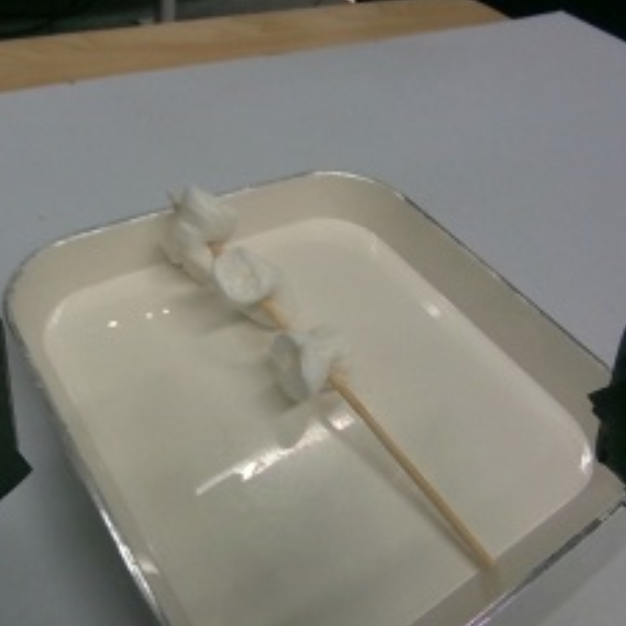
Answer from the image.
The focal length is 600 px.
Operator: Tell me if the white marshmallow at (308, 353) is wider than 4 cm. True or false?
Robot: False
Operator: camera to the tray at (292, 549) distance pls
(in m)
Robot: 0.148 m
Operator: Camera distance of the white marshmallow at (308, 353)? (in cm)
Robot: 16.8 cm
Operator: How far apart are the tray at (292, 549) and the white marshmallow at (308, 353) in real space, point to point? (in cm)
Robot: 5.2 cm
